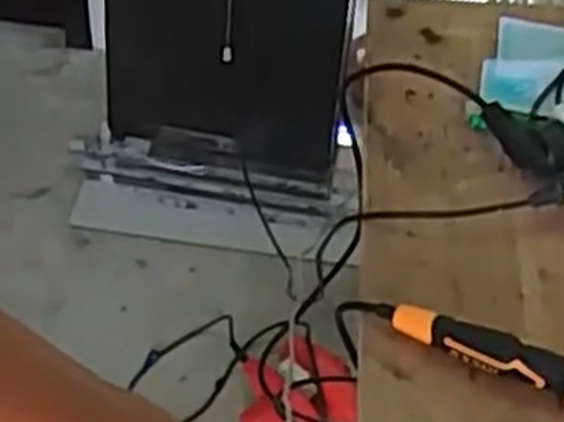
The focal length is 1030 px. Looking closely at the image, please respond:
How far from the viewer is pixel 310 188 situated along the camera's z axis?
172.5 cm

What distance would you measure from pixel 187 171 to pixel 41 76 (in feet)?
1.423

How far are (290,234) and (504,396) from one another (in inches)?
43.05

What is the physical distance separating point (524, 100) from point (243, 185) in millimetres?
1010

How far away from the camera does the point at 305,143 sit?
1.934 m

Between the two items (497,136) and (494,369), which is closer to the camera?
(494,369)

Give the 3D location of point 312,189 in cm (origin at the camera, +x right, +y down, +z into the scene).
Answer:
(5.0, -3.5, 172.4)

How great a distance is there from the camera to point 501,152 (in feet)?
2.433

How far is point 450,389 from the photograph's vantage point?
61.2 centimetres

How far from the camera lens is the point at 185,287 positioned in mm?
1631

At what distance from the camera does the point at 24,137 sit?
1.823m

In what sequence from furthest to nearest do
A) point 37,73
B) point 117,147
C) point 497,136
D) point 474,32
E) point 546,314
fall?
point 37,73
point 117,147
point 474,32
point 497,136
point 546,314

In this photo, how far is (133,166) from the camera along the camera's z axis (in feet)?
5.796

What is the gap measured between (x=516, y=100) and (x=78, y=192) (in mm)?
1096

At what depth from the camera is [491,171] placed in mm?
731

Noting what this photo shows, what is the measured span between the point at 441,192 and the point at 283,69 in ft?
3.801

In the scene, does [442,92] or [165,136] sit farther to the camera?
[165,136]

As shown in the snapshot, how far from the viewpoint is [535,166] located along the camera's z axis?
0.716 meters

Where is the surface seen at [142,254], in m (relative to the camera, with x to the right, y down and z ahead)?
(-0.228, 0.070, 1.668)

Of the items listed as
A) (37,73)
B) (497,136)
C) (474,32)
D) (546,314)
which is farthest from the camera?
(37,73)

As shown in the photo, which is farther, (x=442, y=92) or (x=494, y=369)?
(x=442, y=92)

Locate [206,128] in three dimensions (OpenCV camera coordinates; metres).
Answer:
(-0.144, -0.158, 1.960)

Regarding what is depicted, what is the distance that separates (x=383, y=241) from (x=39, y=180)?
3.827 feet
